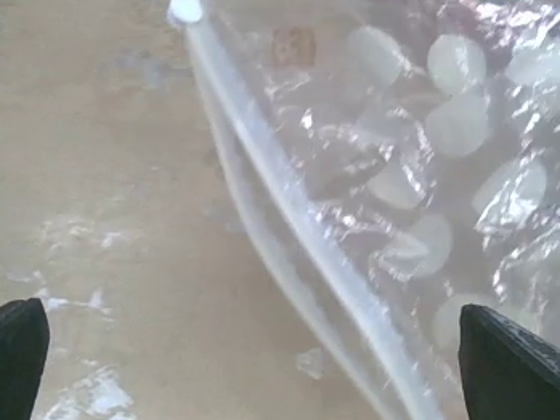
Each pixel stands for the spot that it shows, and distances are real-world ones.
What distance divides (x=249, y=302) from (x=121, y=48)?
0.190 m

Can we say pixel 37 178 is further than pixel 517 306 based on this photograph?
Yes

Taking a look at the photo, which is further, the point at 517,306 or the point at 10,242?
the point at 10,242

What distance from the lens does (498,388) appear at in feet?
0.395

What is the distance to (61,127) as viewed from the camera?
425 mm

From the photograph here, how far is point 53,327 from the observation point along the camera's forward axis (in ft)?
1.234

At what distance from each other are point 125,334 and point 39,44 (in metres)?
0.200

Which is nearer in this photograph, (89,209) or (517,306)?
(517,306)

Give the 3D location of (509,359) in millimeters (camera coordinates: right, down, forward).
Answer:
(39, 25, 116)

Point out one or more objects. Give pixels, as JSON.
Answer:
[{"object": "zipper", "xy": [302, 279]}]

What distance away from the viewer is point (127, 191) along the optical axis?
415 millimetres

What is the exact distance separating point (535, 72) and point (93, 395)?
267 millimetres

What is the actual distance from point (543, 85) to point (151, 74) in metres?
0.262

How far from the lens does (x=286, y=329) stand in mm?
396

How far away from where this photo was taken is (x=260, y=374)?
1.259ft

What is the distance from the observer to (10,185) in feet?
1.329

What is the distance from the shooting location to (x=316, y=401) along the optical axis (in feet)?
1.255

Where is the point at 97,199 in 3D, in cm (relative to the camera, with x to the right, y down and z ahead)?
(-10.8, -0.6, 41.0)
